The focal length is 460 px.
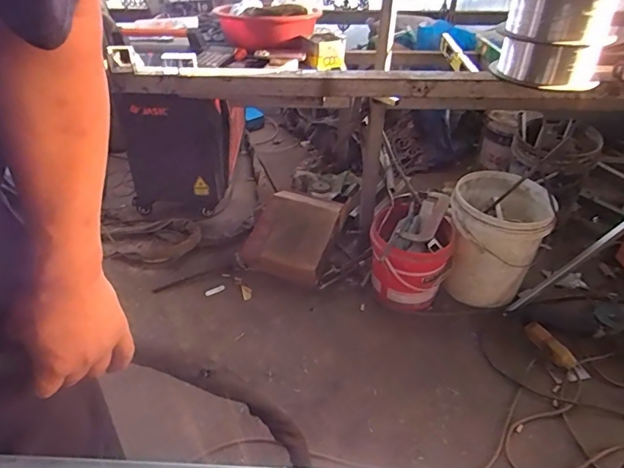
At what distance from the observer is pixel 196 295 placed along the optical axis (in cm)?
152.0

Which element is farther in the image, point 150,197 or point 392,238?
point 150,197

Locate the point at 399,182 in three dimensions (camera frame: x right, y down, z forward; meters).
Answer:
(0.354, -0.209, 1.843)

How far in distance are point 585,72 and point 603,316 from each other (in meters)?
0.729

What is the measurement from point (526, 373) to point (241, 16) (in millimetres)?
1378

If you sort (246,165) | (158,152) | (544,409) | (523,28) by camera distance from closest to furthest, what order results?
1. (523,28)
2. (544,409)
3. (158,152)
4. (246,165)

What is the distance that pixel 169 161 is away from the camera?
1835mm

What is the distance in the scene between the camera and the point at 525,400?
47.70 inches

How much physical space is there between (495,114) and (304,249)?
1.028 metres

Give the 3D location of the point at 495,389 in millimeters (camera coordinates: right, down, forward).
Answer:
(500, 424, 1246)

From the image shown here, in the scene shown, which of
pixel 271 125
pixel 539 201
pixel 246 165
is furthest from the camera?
pixel 271 125

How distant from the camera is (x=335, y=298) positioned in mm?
1488

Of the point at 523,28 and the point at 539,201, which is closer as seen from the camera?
the point at 523,28

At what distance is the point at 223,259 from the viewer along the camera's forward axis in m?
1.606

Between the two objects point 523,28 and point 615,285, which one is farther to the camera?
point 615,285

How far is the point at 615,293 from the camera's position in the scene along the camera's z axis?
153.1 cm

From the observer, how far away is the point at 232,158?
190.9cm

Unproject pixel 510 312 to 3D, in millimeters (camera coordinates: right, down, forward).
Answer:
(637, 251, 1465)

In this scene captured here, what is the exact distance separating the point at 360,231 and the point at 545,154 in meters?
0.681

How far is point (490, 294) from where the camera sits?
4.653 ft

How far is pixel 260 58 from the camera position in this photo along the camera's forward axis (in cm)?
142.1

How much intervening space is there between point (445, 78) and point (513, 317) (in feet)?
2.578

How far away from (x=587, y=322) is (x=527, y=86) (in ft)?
2.541
